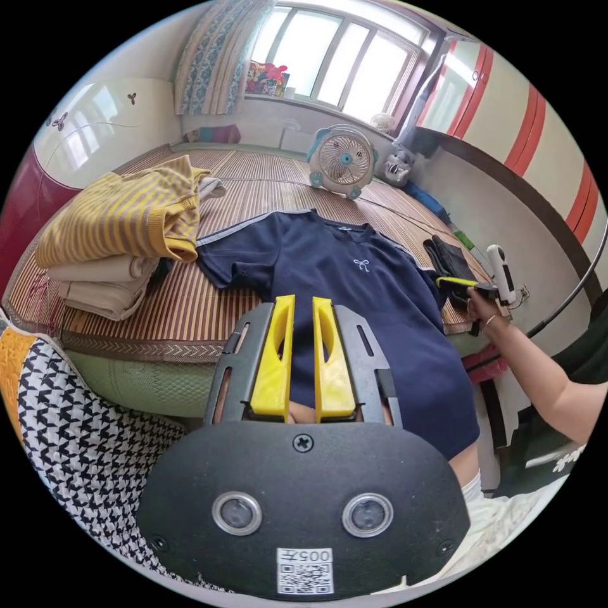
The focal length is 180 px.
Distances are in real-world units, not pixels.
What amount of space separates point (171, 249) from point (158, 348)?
185mm

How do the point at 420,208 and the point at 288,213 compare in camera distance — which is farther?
the point at 420,208

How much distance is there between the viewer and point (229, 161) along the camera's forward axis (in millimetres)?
880

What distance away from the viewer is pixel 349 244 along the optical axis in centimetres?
55.4

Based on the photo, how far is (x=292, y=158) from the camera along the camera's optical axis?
4.092 ft

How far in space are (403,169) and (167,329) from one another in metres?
2.54

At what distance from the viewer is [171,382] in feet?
0.81

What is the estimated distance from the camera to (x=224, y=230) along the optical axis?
17.45 inches

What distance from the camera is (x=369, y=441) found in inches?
1.85

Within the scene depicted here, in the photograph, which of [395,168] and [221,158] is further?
[395,168]

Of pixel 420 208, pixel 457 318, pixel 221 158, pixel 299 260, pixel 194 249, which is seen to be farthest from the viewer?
pixel 420 208

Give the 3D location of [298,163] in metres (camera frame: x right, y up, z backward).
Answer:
(-0.063, 1.158, -1.159)

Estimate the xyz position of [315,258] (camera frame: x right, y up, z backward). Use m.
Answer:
(0.025, 0.130, -0.460)

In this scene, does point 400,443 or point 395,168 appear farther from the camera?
point 395,168

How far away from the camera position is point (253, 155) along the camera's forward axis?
108.4 cm

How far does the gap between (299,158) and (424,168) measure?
1722mm

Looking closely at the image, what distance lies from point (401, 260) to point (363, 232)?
194mm

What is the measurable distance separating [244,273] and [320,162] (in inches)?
31.26

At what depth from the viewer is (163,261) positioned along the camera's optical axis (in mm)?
315

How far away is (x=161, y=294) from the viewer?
12.18 inches

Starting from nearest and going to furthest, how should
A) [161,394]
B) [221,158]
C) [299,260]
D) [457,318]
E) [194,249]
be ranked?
[161,394], [194,249], [299,260], [457,318], [221,158]

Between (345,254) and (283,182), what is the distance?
577 millimetres

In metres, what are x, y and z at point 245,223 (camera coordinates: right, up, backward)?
(-0.179, 0.245, -0.473)
